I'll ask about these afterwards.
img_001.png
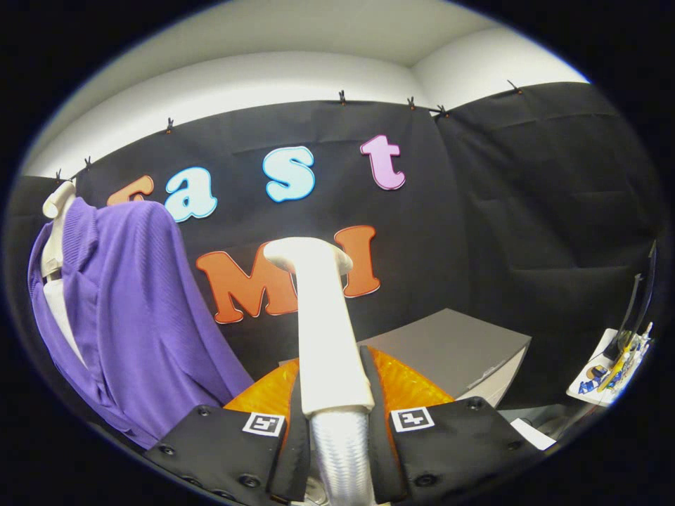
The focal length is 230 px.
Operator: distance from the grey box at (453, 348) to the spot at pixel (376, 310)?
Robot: My estimate is 0.527m.
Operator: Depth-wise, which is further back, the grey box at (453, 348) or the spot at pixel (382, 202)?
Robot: It would be the spot at pixel (382, 202).
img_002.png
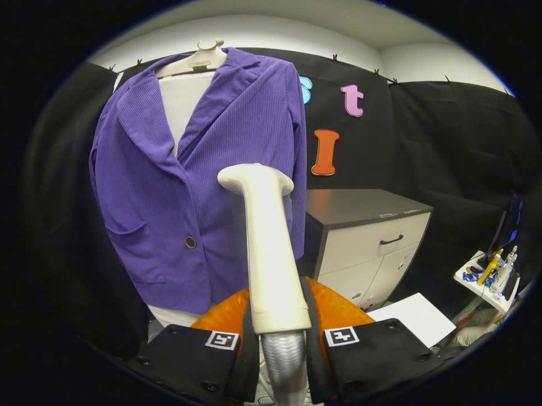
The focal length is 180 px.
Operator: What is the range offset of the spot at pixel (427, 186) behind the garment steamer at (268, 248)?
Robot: About 0.858m further away.
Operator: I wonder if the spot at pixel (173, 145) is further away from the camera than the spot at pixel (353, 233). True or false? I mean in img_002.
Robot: false
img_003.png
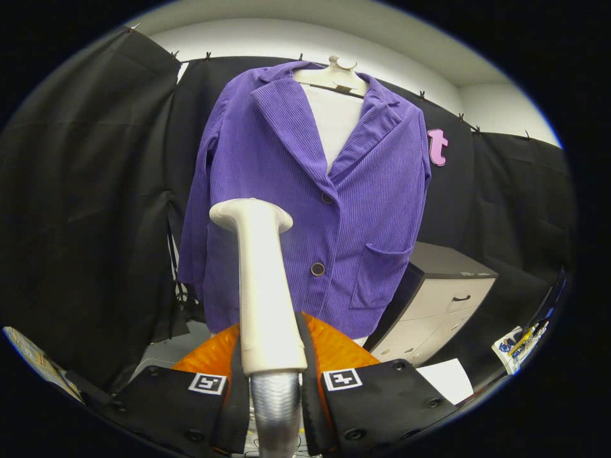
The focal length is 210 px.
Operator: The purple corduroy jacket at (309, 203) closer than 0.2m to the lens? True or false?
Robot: false
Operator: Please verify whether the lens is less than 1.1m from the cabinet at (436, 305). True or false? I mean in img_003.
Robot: true
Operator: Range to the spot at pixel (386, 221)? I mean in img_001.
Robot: It's about 0.989m away.
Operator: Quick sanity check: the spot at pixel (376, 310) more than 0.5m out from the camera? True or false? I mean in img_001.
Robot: true
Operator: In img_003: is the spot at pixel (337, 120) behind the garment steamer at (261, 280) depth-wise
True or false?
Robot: true
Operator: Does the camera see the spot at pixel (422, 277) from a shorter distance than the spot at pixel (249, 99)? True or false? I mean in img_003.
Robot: false
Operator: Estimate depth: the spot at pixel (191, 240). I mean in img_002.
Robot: It's 0.287m away.
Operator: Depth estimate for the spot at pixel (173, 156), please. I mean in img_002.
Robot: Somewhere near 0.270m.
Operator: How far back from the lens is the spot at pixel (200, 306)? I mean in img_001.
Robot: Around 0.222m.
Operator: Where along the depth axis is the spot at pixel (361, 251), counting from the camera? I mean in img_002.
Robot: Its depth is about 0.469m.
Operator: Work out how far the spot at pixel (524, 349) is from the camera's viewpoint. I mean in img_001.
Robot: Estimated at 0.370m.
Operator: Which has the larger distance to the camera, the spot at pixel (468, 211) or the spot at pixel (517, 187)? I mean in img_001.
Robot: The spot at pixel (468, 211) lies farther out.
